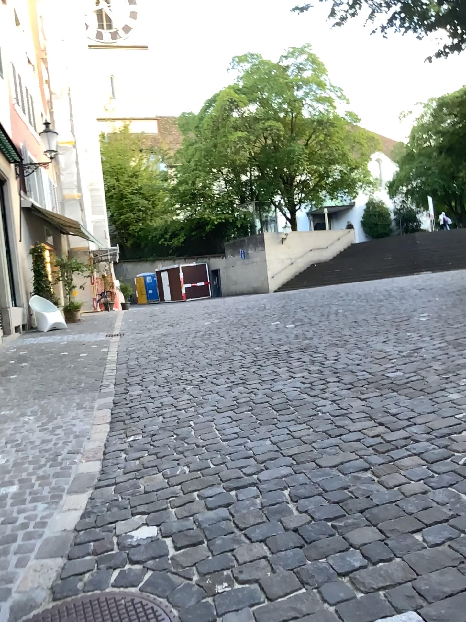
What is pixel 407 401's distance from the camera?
12.7ft

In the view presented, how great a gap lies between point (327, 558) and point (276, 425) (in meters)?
1.70

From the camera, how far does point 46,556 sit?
2.42 meters

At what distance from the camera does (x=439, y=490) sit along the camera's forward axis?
2.51 m

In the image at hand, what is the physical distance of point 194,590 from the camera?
2.02m

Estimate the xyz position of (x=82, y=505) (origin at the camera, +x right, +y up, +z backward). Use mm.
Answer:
(-833, -1120, -2895)

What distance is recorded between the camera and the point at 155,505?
277 centimetres

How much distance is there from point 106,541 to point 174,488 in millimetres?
540

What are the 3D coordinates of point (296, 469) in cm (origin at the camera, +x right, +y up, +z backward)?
(36, -94, -295)

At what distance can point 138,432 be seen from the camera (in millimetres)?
4055

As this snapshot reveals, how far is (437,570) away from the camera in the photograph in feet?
6.36

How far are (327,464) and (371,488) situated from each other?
381 millimetres

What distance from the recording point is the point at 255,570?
2.08 meters

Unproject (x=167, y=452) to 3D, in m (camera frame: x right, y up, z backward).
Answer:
(-0.44, -1.01, -3.54)

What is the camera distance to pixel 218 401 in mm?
4645
